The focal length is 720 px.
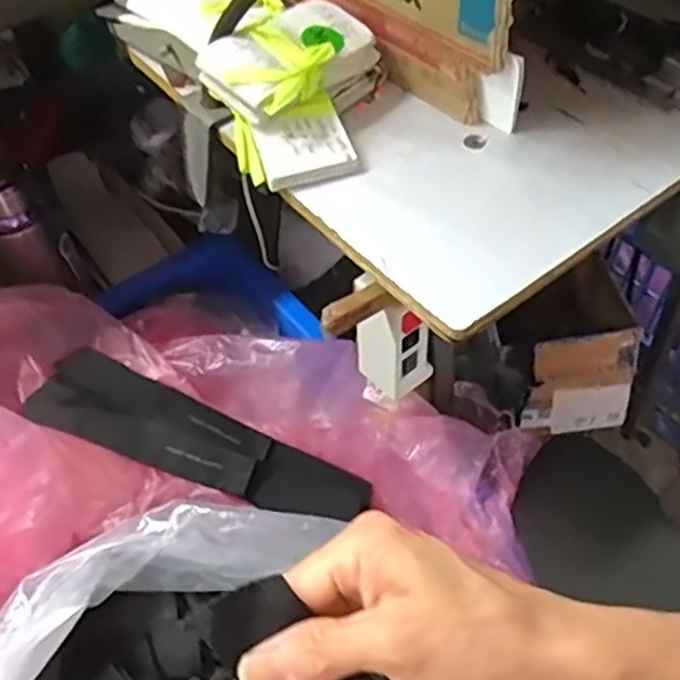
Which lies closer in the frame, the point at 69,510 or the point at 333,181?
the point at 333,181

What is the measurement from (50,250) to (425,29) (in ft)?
1.576

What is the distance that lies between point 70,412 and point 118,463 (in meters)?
0.061

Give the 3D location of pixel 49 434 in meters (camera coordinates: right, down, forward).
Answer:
(-0.245, 0.080, 0.609)

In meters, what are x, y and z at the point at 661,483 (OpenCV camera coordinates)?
(0.487, 0.217, 1.094)

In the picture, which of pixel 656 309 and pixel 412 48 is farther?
pixel 656 309

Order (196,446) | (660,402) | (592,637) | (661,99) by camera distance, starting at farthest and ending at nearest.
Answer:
1. (660,402)
2. (196,446)
3. (661,99)
4. (592,637)

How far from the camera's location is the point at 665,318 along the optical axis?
3.269 feet

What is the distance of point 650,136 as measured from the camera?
1.615 feet

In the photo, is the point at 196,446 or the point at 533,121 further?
the point at 196,446

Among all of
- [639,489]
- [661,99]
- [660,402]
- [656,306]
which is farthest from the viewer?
[660,402]

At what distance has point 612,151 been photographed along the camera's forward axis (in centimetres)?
48.5

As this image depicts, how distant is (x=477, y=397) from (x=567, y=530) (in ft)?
0.514

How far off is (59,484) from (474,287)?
15.39 inches

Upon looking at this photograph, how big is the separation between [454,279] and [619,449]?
32.53 inches

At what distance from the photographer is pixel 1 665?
0.494m

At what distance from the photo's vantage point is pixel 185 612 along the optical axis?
1.846 feet

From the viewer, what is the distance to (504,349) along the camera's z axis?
2.825 feet

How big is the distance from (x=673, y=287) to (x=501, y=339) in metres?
0.273

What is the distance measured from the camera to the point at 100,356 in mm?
656

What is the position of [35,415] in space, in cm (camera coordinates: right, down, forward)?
(-25.6, 6.4, 60.8)

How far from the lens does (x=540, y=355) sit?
34.16 inches

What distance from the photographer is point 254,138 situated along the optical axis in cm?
47.0
